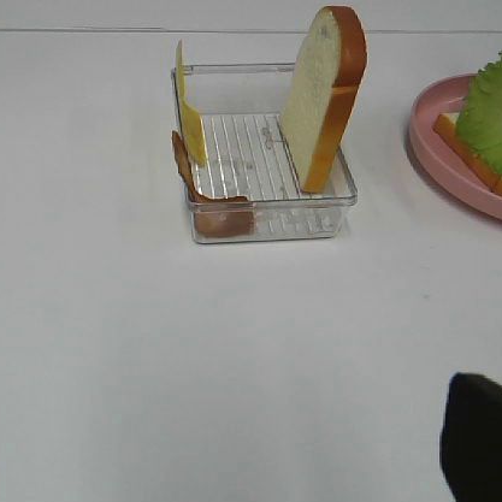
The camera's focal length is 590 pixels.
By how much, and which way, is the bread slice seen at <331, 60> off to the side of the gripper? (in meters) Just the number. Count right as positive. 0.09
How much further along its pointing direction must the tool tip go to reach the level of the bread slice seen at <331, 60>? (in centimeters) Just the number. 38
